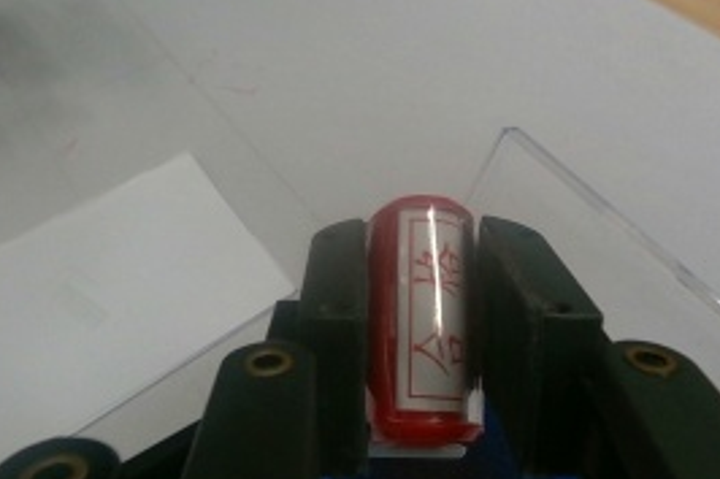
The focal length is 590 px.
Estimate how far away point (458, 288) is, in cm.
9.7
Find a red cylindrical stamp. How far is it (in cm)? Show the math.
Location: (420, 228)
Opposite edges: (416, 196), (426, 444)
Apparent size = √((426 - 416)² + (444 - 196)²) = 248 px
True size ≈ 4.4 cm
Depth = focal length × true size / apparent size = 590 × 4.4 / 248 = 10.5 cm
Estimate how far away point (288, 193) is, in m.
0.31
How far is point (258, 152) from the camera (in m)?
0.33
